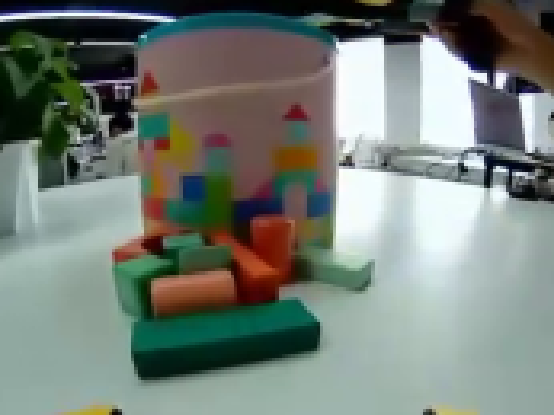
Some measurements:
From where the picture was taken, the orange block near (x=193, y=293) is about 0.172 meters away.
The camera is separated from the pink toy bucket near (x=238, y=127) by 0.249 meters.
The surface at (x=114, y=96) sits 3.474 meters from the camera.
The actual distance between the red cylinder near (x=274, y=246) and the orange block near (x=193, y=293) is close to 0.074 meters.
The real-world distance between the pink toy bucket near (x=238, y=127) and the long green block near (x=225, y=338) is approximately 0.155 meters.
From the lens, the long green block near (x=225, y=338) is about 0.148 meters away.
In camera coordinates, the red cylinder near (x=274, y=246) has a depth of 0.231 meters.
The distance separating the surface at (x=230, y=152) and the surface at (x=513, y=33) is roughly 0.301 meters.
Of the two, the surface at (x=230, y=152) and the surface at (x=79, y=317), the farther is the surface at (x=230, y=152).
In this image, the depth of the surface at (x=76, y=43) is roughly 4.274 meters.
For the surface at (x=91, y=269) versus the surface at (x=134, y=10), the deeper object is the surface at (x=134, y=10).
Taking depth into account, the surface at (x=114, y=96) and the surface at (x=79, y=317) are 3.921 meters apart.
